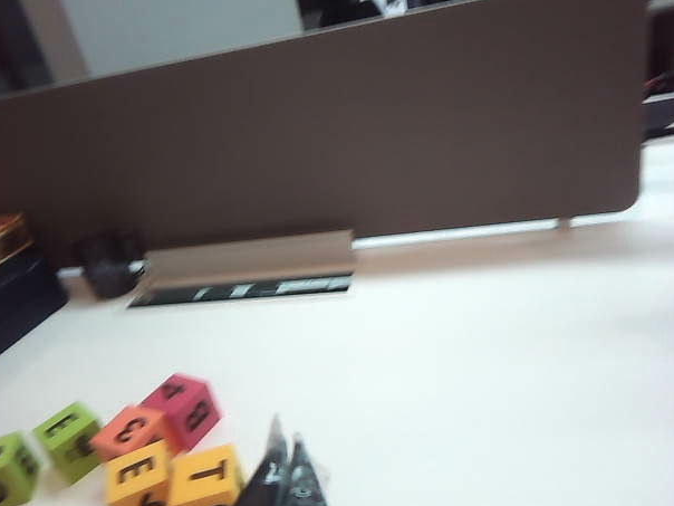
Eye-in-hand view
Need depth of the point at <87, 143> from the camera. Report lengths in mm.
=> about 827 millimetres
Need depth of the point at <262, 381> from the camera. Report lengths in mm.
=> about 595 millimetres
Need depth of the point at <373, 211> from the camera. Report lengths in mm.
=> about 811 millimetres
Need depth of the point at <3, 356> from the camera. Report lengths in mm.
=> about 766 millimetres
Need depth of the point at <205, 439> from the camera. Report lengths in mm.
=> about 527 millimetres
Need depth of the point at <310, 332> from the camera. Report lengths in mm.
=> about 668 millimetres
